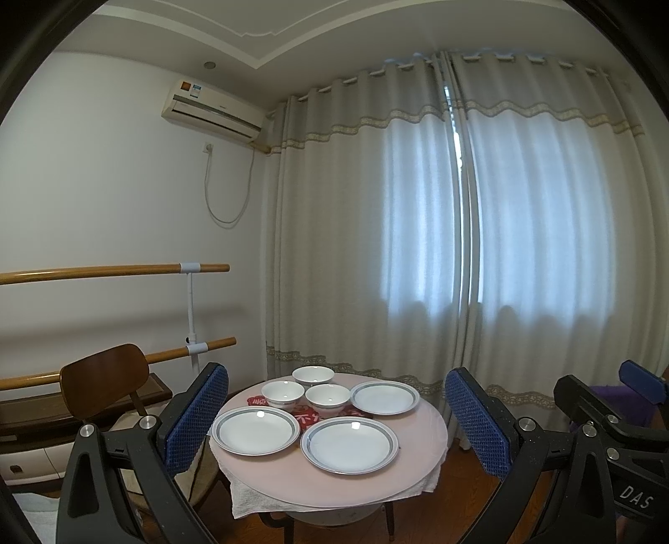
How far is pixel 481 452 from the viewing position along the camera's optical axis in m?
0.07

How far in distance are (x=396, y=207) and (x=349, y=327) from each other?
2.665 ft

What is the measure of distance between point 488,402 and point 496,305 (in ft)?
4.43

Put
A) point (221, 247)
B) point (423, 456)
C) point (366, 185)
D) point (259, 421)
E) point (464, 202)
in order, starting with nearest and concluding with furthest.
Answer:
point (423, 456) < point (259, 421) < point (464, 202) < point (366, 185) < point (221, 247)

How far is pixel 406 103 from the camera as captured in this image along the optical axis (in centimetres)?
133.3

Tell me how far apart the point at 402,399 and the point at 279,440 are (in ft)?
1.14

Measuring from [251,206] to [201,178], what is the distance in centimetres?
53.3

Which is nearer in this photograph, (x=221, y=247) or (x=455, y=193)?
(x=455, y=193)

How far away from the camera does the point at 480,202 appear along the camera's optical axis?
45.52 inches

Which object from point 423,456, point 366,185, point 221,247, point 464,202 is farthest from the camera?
point 221,247

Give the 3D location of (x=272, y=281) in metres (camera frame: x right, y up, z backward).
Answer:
(-0.492, 0.083, -2.040)

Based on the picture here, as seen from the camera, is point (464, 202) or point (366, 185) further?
point (366, 185)

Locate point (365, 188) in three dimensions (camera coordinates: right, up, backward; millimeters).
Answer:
(196, 646, -1538)

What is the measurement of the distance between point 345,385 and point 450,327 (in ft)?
2.63

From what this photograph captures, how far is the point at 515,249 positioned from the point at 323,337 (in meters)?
1.35

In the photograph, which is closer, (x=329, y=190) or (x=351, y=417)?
(x=351, y=417)

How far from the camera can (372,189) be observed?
1.53 m

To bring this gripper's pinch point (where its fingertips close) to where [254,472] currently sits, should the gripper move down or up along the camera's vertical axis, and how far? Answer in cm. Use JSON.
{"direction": "down", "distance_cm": 28.3}

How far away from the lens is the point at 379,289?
5.153 feet

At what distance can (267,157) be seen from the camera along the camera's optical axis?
2158mm

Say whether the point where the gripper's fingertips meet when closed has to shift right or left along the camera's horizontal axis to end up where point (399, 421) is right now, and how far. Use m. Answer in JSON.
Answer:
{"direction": "right", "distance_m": 0.153}

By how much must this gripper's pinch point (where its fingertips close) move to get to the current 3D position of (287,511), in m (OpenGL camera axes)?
(-0.072, -0.307, -0.165)

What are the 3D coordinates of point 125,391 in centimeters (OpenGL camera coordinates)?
(-78.4, -37.5, -69.1)

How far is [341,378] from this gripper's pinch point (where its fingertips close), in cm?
75.4

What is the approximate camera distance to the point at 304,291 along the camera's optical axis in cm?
184.4

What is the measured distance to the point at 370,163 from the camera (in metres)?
1.51

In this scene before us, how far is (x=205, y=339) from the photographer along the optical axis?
5.819 ft
